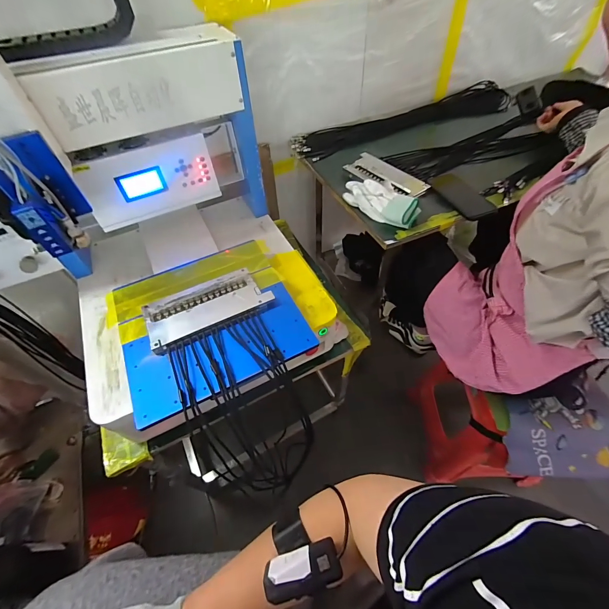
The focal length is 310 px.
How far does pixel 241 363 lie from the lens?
52.3cm

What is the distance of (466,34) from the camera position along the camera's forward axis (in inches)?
36.08

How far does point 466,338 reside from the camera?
657mm

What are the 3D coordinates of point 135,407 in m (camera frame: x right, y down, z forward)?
(-0.251, 0.154, 0.458)

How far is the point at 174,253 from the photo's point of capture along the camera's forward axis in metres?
0.679

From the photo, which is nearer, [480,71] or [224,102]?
[224,102]

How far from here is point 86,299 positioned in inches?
25.44

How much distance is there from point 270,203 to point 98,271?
558 mm

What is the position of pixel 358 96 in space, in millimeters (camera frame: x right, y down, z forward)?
(159, -613, 906)

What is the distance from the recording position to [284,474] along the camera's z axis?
2.773ft

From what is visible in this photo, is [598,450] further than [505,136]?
No

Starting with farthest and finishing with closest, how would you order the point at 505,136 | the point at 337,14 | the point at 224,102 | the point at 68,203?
1. the point at 505,136
2. the point at 337,14
3. the point at 224,102
4. the point at 68,203

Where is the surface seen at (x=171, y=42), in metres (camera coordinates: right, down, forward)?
(-0.227, -0.448, 0.526)

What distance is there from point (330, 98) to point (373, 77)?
0.451 feet

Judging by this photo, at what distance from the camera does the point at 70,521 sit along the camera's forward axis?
76.8 centimetres

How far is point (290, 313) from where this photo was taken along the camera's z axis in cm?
55.6

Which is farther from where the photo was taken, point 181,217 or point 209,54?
point 181,217

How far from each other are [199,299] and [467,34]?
1.104m

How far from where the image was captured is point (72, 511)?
2.564ft

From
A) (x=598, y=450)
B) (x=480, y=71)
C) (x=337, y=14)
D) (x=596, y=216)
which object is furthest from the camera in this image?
(x=480, y=71)

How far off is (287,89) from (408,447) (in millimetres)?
1596

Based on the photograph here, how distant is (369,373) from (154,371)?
1.354 metres

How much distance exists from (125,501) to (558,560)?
1.194 metres
